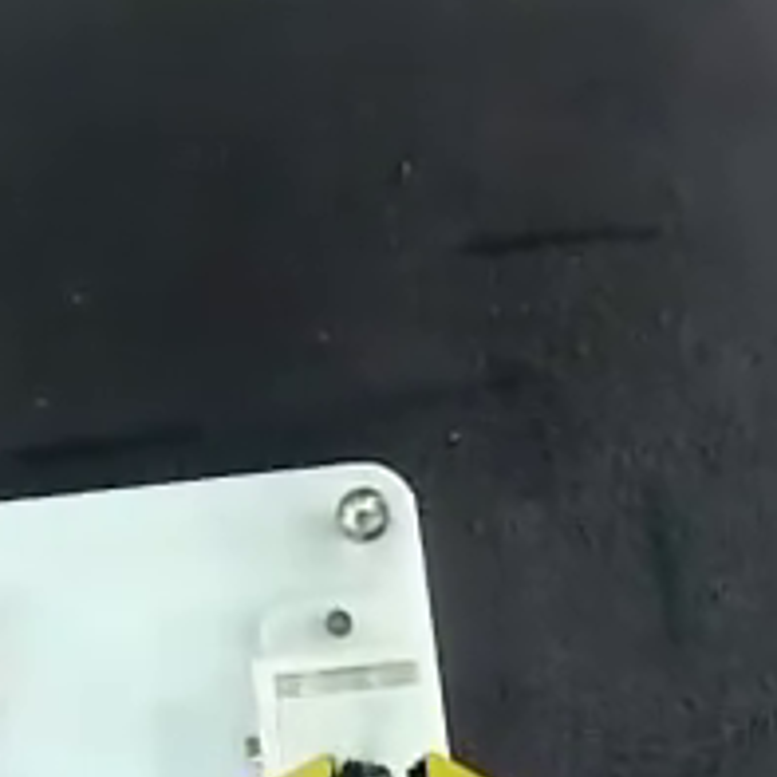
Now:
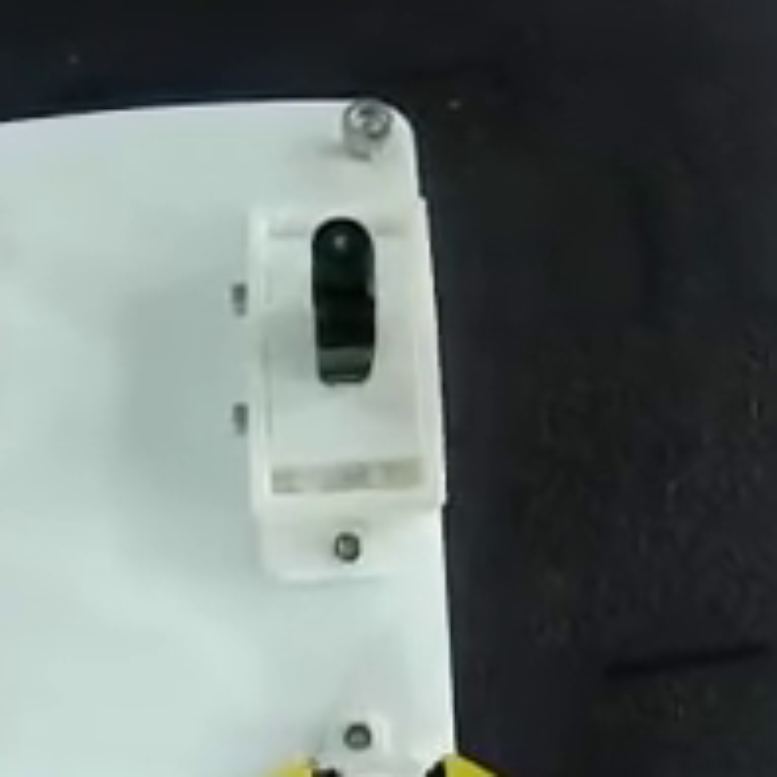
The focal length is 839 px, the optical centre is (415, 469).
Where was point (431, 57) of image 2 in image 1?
[427, 377]
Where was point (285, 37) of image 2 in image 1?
[268, 368]
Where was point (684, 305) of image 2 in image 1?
[704, 635]
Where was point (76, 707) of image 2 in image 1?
out of view
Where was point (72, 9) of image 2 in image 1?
[36, 338]
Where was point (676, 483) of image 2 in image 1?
out of view
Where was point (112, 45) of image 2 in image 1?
[84, 386]
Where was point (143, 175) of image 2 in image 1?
[139, 570]
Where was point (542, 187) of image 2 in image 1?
[555, 528]
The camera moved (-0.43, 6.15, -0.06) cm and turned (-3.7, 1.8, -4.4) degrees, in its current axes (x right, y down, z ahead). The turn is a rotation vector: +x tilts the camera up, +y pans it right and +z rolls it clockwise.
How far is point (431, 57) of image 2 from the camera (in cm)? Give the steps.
Match in image 1: (427, 377)
Lens distortion: too large to triangulate
Estimated depth ≈ 16.8 cm
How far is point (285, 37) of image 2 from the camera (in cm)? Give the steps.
Match in image 1: (268, 368)
Lens distortion: too large to triangulate
Estimated depth ≈ 16.5 cm
